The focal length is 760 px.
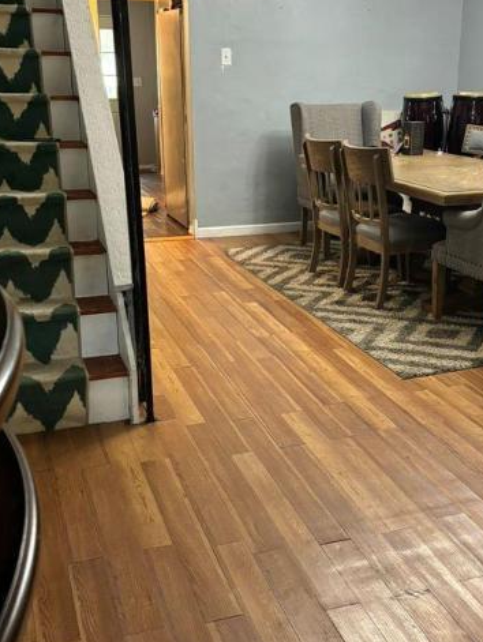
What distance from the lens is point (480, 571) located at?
6.73 feet

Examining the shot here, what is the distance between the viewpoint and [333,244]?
19.3ft

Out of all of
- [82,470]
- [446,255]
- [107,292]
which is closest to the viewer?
[82,470]

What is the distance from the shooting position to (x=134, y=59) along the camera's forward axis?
9.06m

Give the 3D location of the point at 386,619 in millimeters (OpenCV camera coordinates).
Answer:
(365, 747, 1886)

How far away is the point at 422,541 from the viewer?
219 centimetres

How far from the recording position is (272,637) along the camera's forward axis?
185 centimetres

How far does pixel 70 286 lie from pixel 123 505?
38.3 inches

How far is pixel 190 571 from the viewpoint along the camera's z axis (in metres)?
2.09

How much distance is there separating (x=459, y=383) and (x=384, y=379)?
326 millimetres

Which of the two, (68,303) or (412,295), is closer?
(68,303)

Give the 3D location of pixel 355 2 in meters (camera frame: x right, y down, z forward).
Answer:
(0.91, -2.55, 5.94)

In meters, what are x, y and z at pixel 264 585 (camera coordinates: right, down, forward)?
(0.06, 0.71, 2.03)

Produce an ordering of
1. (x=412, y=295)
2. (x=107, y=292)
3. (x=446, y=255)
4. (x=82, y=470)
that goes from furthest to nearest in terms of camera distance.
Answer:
(x=412, y=295), (x=446, y=255), (x=107, y=292), (x=82, y=470)

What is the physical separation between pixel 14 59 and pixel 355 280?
244 cm

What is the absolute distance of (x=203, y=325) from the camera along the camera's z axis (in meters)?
4.02

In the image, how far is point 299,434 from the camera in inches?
112

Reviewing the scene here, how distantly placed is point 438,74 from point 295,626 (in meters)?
5.51

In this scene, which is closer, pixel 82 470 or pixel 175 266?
pixel 82 470

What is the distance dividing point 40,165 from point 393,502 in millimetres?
1947

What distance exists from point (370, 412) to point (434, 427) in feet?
0.88

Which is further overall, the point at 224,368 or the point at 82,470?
the point at 224,368

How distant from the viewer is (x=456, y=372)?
3.36m
